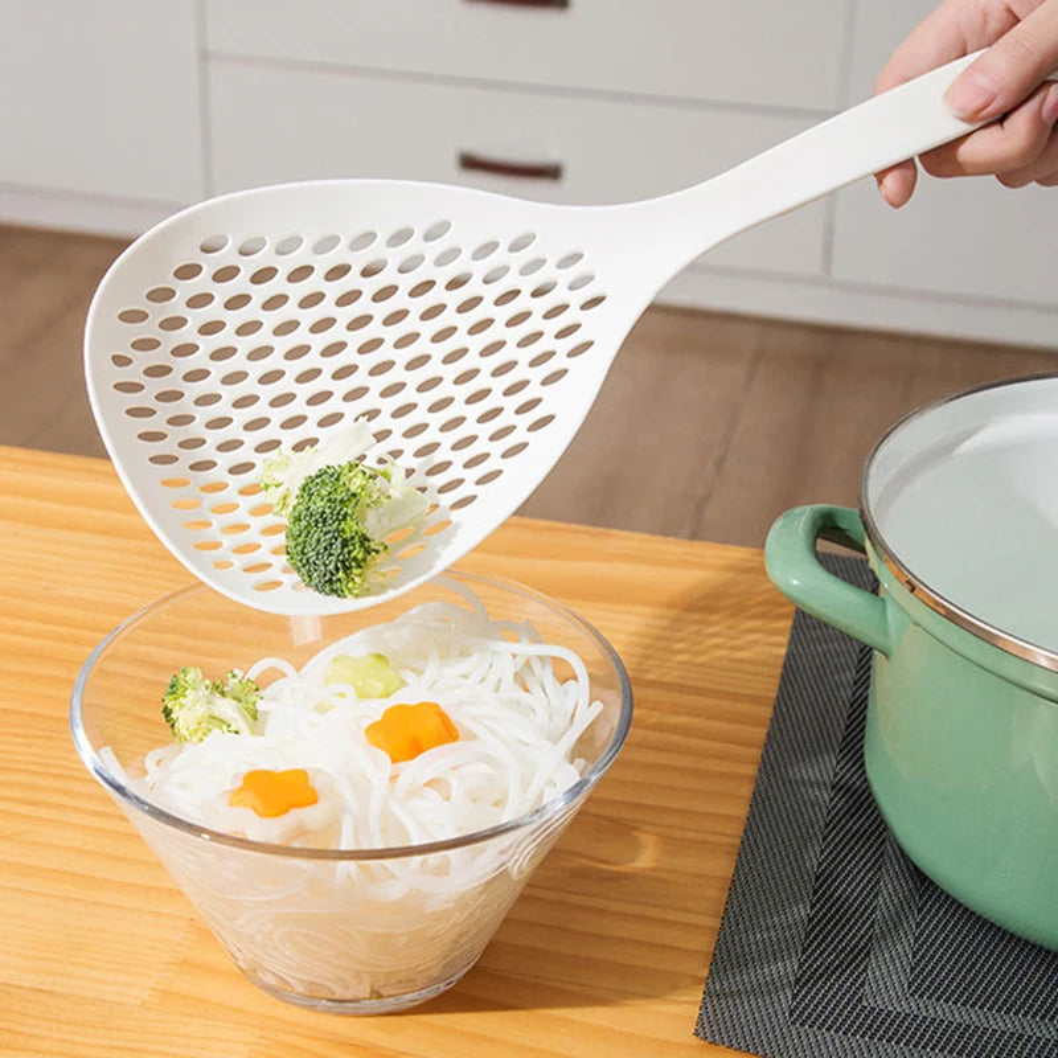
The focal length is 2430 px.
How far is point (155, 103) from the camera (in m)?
2.334
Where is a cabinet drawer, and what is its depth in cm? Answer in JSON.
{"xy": [491, 128], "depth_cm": 227.2}
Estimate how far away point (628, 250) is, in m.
0.845
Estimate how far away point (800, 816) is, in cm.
83.5
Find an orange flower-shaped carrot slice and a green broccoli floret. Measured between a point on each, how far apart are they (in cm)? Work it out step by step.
Orange flower-shaped carrot slice: at (411, 730), depth ≈ 75.3 cm
Green broccoli floret: at (340, 509), depth ≈ 78.0 cm
Difference in the image plane ≈ 7.3 cm
Depth difference = 78.0 - 75.3 = 2.7 cm
Total distance = √(difference in the image plane² + depth difference²) = √(7.3² + 2.7²) = 7.8 cm
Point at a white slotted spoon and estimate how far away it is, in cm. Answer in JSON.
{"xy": [409, 333], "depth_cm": 84.2}
